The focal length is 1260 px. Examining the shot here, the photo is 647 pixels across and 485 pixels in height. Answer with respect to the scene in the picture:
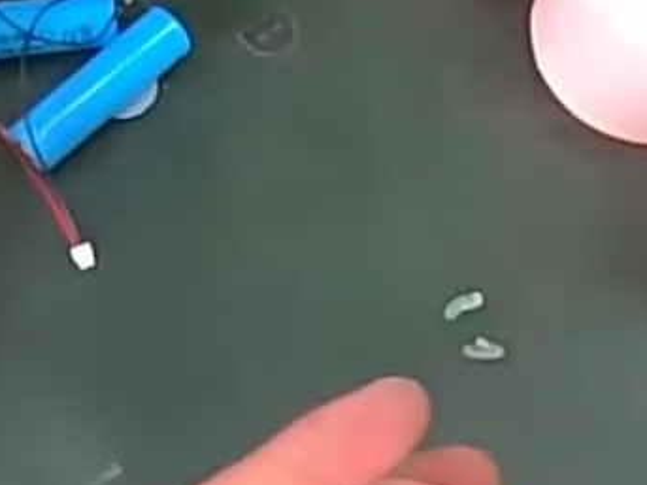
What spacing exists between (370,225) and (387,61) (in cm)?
4.6

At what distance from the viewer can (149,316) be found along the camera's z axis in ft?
0.949

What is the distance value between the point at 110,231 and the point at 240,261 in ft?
0.103

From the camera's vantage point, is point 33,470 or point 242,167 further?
point 242,167

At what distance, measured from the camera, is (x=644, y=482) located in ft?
0.974

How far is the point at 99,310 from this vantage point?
0.947 feet

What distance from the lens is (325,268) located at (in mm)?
301

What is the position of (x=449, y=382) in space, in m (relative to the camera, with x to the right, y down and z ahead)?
(0.028, 0.031, 0.297)

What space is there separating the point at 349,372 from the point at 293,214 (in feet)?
0.131

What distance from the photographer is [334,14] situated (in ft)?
1.078

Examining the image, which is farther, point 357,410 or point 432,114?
point 432,114

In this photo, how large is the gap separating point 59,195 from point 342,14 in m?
0.090

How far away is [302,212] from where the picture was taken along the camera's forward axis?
305mm

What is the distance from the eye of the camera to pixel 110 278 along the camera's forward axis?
291mm

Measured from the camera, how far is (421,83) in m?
0.324

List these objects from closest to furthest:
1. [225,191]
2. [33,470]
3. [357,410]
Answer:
[357,410], [33,470], [225,191]

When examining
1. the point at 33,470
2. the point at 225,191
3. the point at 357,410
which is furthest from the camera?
the point at 225,191

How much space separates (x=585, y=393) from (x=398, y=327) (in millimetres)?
45

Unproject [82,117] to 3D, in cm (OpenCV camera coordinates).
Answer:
(-5.8, -3.0, 29.8)

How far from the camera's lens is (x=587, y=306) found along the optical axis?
30.9 cm

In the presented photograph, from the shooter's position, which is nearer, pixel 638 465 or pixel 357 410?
pixel 357 410

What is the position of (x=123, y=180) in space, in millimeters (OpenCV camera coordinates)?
(-48, -15, 301)

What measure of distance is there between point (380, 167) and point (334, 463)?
117mm
